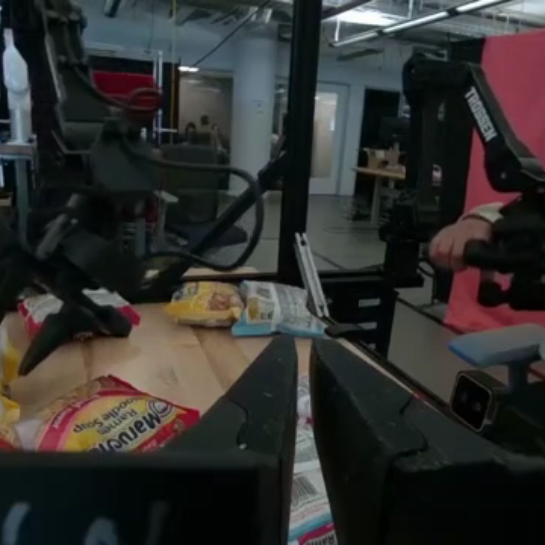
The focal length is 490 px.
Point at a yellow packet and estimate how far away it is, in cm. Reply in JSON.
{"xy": [206, 305], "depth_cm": 68.7}
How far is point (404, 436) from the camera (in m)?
0.063
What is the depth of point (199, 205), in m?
3.852
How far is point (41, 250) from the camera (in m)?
0.437
